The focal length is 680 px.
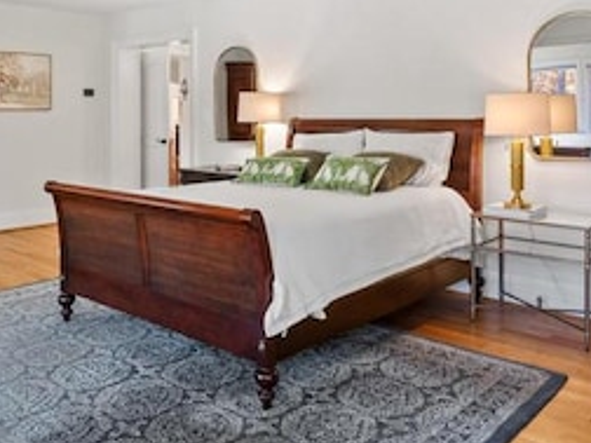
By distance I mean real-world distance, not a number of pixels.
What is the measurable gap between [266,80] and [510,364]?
311cm

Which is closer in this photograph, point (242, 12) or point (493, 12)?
point (493, 12)

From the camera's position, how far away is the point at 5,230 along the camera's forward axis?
21.5ft

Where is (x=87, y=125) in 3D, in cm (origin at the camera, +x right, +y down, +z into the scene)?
(-230, -106, 722)

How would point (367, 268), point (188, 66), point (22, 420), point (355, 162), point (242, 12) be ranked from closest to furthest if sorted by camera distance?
point (22, 420) → point (367, 268) → point (355, 162) → point (242, 12) → point (188, 66)

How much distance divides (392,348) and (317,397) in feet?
2.42

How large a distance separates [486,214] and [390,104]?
1211 millimetres

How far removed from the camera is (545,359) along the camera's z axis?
360cm

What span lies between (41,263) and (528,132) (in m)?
3.65

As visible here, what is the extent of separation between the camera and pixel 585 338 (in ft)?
12.7

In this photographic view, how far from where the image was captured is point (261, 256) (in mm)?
2890

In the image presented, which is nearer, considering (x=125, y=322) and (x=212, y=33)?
(x=125, y=322)

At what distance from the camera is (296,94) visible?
18.0 ft

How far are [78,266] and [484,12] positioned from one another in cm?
298

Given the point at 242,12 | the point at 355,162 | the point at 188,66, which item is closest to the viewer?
the point at 355,162

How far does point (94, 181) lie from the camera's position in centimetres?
746

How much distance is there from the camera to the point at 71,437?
2604mm

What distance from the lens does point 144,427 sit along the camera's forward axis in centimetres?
270

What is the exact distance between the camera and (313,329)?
10.5 ft

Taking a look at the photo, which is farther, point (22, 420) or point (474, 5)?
point (474, 5)

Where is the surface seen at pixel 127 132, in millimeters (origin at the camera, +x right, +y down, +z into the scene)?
(-1908, -1013, 7453)

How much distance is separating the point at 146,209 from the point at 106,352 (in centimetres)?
75

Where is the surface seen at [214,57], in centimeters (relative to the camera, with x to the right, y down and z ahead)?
(-75, -151, 604)
